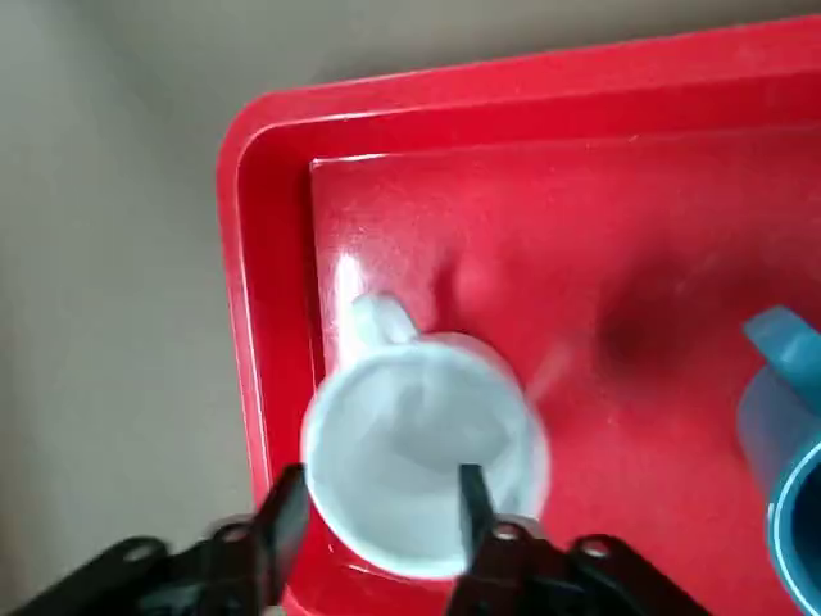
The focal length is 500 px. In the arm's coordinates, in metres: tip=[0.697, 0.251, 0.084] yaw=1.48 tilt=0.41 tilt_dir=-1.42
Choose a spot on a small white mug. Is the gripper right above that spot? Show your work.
Small white mug: at (423, 451)
Where the gripper would land: (437, 422)
Gap right in the picture ≈ -0.005 m
Gap up in the picture ≈ -0.012 m
Picture right, in the arm's axes = (cos(yaw), sin(yaw)) = (cos(1.48), sin(1.48)) = (0.091, 0.996)
Picture up, in the arm's axes = (-sin(yaw), cos(yaw)) = (-0.996, 0.091)
Move = gap right × picture right + gap up × picture up = -0.005 × (0.091, 0.996) + (-0.012) × (-0.996, 0.091) = (0.011, -0.006) m
Goal = tip + move = (0.697, 0.251) + (0.011, -0.006) = (0.708, 0.245) m
Length of the move = √(0.011² + (-0.006)²) = 0.013 m
Lined up (within 0.02 m)? 0.013 < 0.02, so yes
